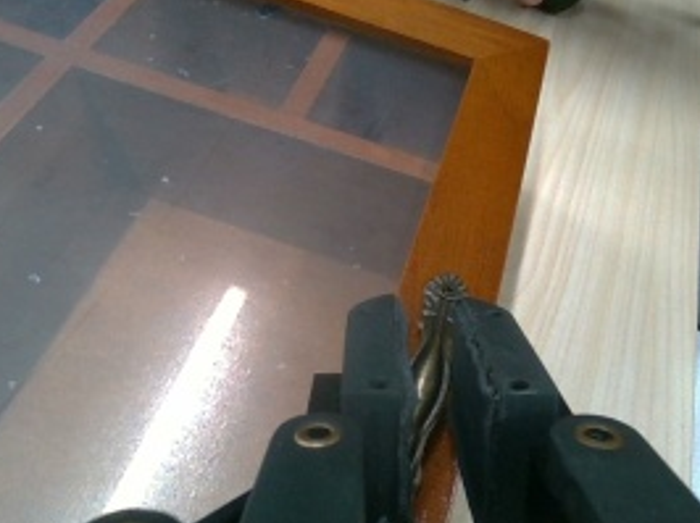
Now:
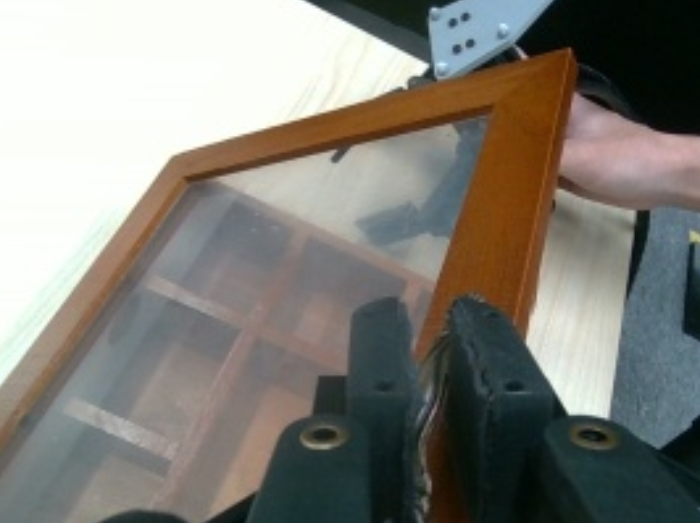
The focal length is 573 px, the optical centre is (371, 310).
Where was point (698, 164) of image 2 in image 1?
out of view
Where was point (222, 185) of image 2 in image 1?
out of view
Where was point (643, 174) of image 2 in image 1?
out of view
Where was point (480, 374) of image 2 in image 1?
on the gripper
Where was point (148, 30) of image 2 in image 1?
out of view
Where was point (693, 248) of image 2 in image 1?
out of view
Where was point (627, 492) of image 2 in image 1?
on the gripper
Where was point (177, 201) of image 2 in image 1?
out of view
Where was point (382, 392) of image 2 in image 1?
on the gripper
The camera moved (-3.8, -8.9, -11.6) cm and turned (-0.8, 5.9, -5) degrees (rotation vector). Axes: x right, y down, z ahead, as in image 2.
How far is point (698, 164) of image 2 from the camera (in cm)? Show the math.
Same point in image 1: out of view, so can't triangulate
Estimated depth ≈ 34.0 cm
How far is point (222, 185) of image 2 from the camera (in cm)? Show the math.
Same point in image 1: out of view, so can't triangulate
Estimated depth ≈ 28.2 cm
